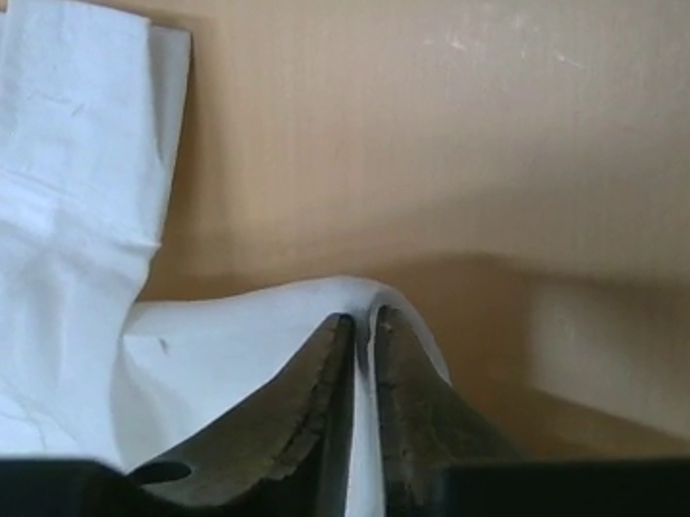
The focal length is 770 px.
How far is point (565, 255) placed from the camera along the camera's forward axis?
0.155 meters

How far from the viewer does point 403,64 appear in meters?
0.164

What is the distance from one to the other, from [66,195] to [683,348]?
168 millimetres

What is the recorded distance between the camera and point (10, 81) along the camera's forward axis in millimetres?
223

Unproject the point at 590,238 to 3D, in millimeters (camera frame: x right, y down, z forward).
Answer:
(50, -4, 151)

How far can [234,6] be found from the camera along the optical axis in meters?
0.185

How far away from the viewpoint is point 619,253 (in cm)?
14.9

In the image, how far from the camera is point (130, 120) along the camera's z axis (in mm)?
199

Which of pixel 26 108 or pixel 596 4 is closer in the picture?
pixel 596 4

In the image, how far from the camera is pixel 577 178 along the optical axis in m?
0.150

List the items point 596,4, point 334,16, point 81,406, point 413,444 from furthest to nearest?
1. point 81,406
2. point 334,16
3. point 596,4
4. point 413,444

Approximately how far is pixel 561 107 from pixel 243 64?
0.080 meters

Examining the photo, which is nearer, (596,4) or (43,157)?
(596,4)

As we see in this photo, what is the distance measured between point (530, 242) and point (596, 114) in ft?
0.097

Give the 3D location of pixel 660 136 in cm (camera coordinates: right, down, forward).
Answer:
(5.9, -2.3, 13.9)

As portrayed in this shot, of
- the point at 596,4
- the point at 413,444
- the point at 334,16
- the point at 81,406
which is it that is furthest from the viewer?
the point at 81,406

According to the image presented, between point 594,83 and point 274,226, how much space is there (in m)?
0.087

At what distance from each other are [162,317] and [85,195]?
0.043 m

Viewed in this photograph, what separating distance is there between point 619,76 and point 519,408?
75mm

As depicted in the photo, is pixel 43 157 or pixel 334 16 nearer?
pixel 334 16

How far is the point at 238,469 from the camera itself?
0.255 ft

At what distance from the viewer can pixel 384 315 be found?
5.93 inches

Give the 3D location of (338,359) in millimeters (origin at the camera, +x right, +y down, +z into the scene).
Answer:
(-1, 16, 126)
